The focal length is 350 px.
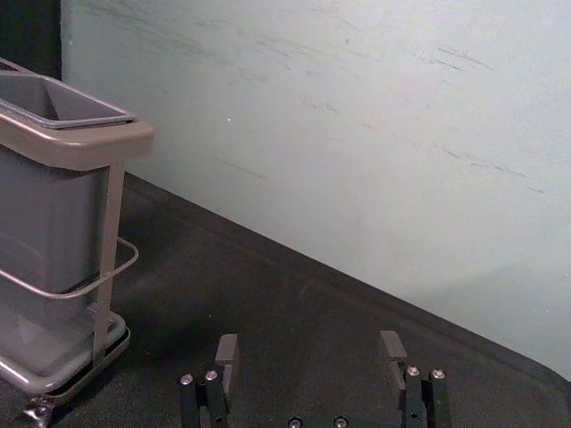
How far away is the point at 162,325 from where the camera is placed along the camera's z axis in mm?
273

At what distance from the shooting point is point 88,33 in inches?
29.78

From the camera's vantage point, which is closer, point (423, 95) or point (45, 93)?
point (45, 93)

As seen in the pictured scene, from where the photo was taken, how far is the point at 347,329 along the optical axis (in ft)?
1.083

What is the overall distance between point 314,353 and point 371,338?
0.067 metres

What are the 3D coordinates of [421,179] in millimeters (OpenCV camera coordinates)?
(253, -66, 650)

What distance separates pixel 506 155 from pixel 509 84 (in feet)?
0.378

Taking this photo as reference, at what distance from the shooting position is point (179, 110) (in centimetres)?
75.6

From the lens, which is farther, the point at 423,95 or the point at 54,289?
the point at 423,95

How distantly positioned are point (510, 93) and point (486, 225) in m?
0.231

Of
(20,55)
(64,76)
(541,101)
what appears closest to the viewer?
(541,101)

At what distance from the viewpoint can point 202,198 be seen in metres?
0.822

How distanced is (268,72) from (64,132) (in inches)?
22.85

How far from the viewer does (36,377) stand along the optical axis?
0.627ft

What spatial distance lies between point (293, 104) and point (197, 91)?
0.210 m

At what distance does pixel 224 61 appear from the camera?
685 mm

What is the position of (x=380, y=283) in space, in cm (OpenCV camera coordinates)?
(20.7, 14.8, 76.0)

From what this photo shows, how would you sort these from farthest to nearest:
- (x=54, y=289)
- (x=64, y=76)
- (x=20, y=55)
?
1. (x=64, y=76)
2. (x=20, y=55)
3. (x=54, y=289)

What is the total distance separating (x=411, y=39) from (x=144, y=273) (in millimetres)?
541

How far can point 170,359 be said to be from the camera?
250mm

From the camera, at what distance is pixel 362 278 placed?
30.35 inches

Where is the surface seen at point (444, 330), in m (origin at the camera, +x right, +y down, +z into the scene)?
(0.167, 0.121, 0.366)

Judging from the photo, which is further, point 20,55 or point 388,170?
point 20,55
